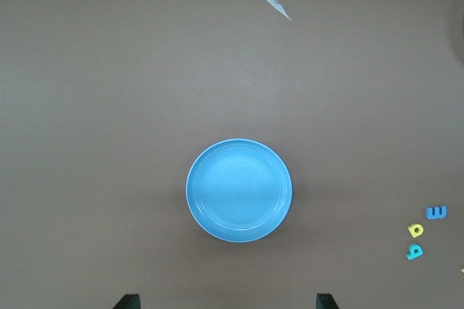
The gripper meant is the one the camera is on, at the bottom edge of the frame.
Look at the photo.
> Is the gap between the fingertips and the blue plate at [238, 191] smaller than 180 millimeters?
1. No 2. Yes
1
